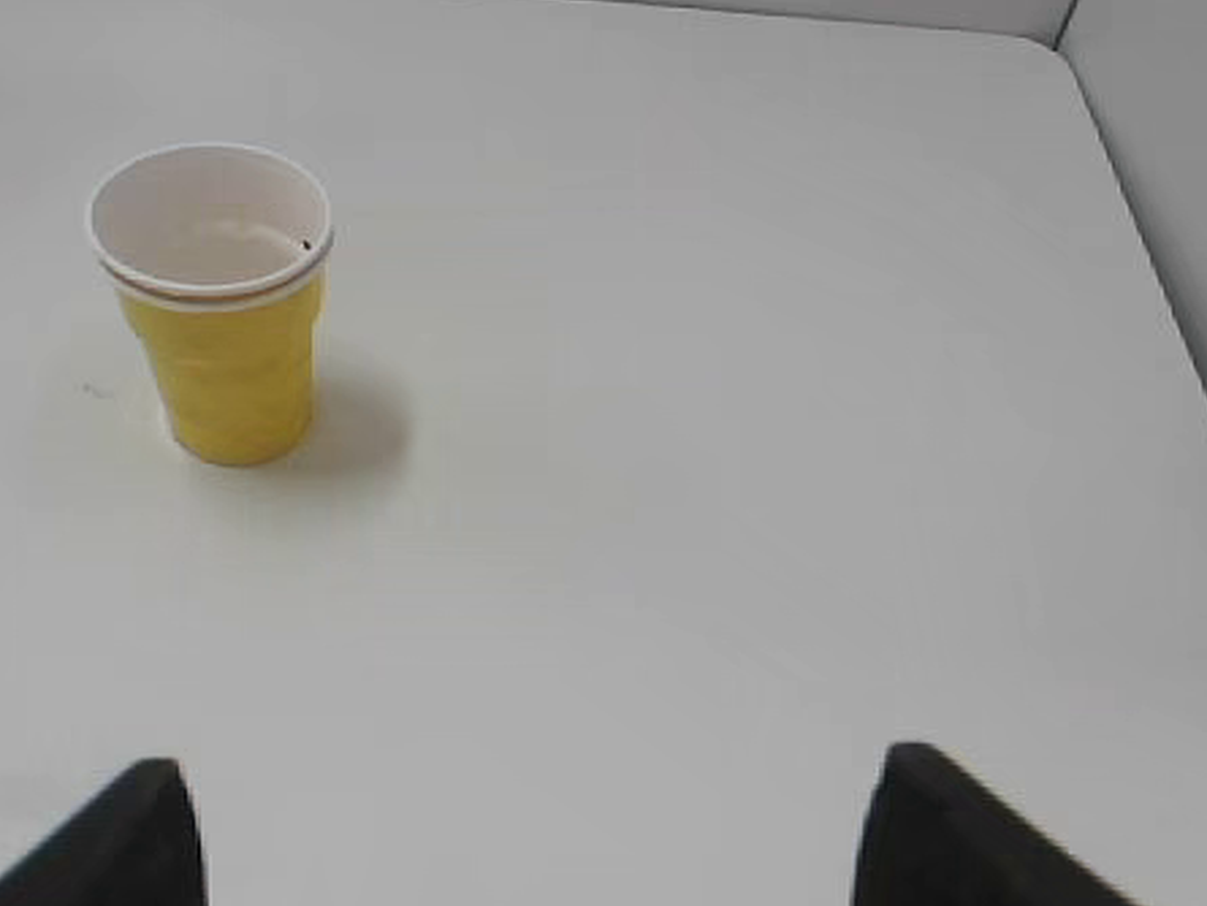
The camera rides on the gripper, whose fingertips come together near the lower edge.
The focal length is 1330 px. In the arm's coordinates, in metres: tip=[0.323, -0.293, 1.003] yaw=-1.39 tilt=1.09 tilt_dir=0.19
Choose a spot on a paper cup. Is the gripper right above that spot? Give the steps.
Paper cup: pixel (215, 299)
Where the gripper would land: below the image
Offset right in the image ≈ -0.088 m
Offset up in the image ≈ 0.241 m
Image right, in the arm's axes = (cos(yaw), sin(yaw)) = (cos(-1.39), sin(-1.39)) = (0.180, -0.984)
Image up, in the arm's axes = (-sin(yaw), cos(yaw)) = (0.984, 0.180)
Move = offset right * image right + offset up * image up = -0.088 * (0.180, -0.984) + 0.241 * (0.984, 0.180) = (0.221, 0.130) m
Goal = tip + move = (0.323, -0.293) + (0.221, 0.130) = (0.544, -0.163) m
Distance to move = sqrt(0.221^2 + 0.130^2) = 0.256 m
Lined up (within 0.02 m)? 0.256 >= 0.02, so no
